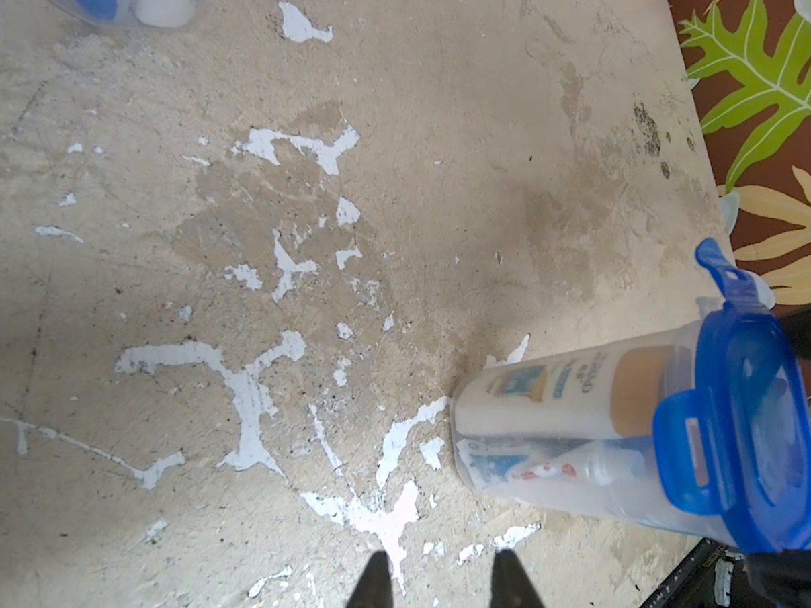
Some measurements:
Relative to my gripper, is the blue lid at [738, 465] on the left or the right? right
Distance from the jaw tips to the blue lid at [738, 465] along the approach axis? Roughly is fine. 4 cm
